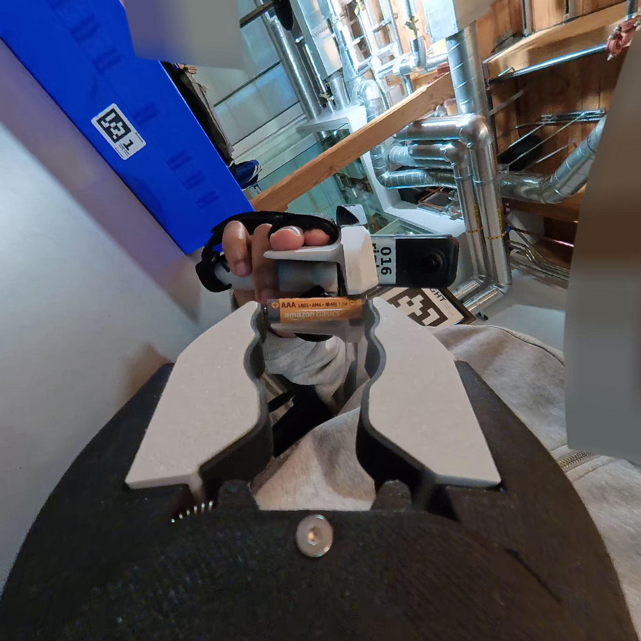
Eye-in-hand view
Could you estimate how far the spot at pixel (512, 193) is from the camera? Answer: 2.62 m
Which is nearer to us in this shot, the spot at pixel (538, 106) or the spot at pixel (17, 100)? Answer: The spot at pixel (17, 100)
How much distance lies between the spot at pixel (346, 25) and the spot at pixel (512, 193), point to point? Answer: 2.97 m
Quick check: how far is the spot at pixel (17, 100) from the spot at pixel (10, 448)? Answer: 0.27 m
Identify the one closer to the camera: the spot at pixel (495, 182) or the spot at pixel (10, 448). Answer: The spot at pixel (10, 448)
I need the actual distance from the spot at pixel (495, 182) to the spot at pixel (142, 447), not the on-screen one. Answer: 3.03 m
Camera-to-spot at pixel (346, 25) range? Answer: 3.72 m
